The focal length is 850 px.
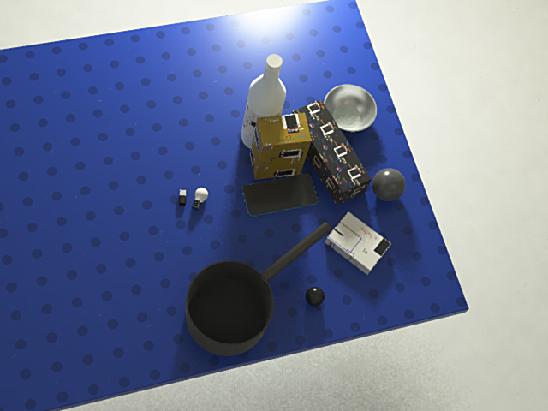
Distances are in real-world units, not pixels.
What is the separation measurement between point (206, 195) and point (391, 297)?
445 millimetres

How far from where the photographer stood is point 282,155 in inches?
69.77

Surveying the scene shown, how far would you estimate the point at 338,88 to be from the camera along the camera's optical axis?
1936 mm

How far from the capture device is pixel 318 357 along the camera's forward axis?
8.579ft

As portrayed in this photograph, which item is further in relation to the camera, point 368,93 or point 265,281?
point 368,93

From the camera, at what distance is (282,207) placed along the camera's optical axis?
183.2cm

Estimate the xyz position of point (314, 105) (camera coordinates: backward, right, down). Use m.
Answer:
(-1.874, 0.089, -0.219)

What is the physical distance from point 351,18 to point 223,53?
0.33 meters

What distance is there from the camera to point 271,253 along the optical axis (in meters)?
1.79

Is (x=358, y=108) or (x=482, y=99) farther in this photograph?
(x=482, y=99)

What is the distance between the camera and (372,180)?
6.083ft

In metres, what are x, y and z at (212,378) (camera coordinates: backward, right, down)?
(-2.550, -0.183, 0.516)

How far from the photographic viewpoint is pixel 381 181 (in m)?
1.82

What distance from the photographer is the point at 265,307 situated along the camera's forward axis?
1729 millimetres

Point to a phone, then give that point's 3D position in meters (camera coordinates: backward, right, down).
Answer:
(279, 195), at (-1.842, 0.012, -0.021)

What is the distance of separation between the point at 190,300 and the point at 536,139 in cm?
176.3

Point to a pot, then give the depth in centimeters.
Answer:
(236,300), 173.9 centimeters

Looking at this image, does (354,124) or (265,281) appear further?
(354,124)

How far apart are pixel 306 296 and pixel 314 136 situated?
1.155ft
